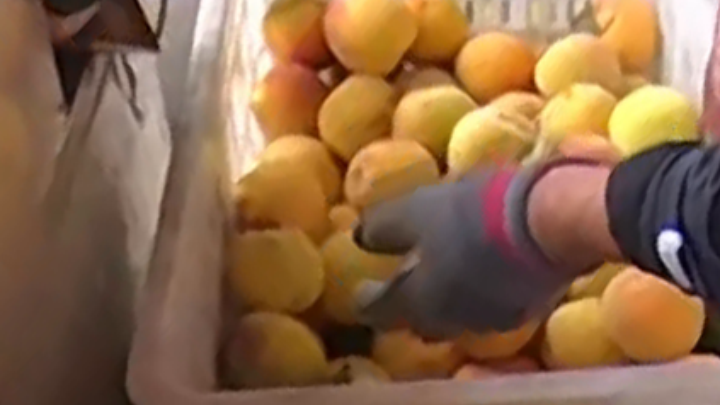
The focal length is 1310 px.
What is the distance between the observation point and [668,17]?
1.03 metres

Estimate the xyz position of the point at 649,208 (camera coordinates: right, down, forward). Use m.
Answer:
(0.122, 0.002, 0.543)

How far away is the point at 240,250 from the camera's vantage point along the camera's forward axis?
86.3 cm

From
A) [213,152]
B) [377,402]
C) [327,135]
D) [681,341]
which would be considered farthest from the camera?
[327,135]

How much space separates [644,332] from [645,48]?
1.020 ft

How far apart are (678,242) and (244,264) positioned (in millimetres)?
387

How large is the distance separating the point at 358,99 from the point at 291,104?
76 millimetres

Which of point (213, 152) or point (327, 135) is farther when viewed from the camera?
point (327, 135)

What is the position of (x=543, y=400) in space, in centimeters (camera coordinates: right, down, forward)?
(9.2, 10.0, 65.3)

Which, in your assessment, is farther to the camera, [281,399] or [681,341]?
[681,341]

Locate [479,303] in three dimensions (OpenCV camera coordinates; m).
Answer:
(0.057, 0.049, 0.630)

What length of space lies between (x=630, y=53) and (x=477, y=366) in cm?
32.3

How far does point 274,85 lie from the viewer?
41.06 inches

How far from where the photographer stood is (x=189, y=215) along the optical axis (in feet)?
2.51

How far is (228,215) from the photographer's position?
0.88m

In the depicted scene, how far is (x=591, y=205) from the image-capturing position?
563 millimetres

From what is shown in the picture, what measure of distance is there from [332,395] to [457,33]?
470mm

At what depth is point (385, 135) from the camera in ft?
3.22

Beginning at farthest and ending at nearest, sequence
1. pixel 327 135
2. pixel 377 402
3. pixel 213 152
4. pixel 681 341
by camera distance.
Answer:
1. pixel 327 135
2. pixel 213 152
3. pixel 681 341
4. pixel 377 402

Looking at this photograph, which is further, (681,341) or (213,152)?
(213,152)

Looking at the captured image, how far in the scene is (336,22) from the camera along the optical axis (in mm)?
1001

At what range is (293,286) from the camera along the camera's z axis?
87.4 centimetres

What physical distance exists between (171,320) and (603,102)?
14.49 inches
